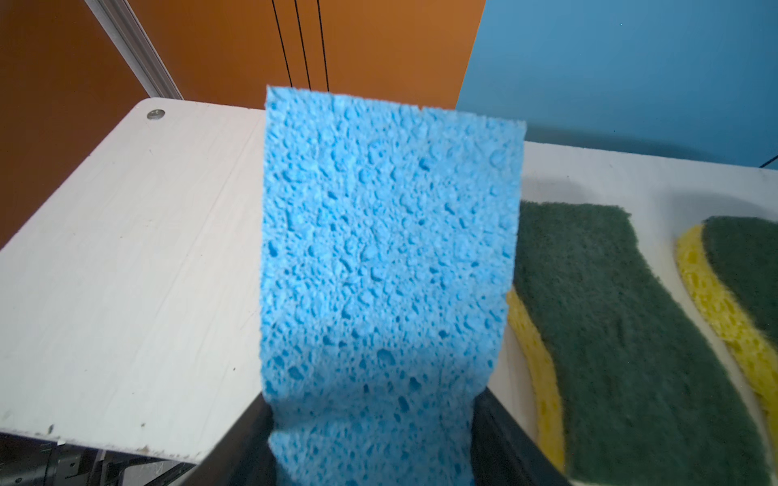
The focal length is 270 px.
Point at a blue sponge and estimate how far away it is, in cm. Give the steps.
Location: (393, 184)
Edges: (260, 285), (506, 293)
Span in pixels = √((506 − 260)² + (293 − 285)²) = 246 px
Real span ≈ 7.1 cm
Distance from the camera = focal length × real span / span in pixels = 270 × 7.1 / 246 = 7.8 cm
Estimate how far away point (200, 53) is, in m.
0.497
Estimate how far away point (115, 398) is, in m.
0.113
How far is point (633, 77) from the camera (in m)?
0.274
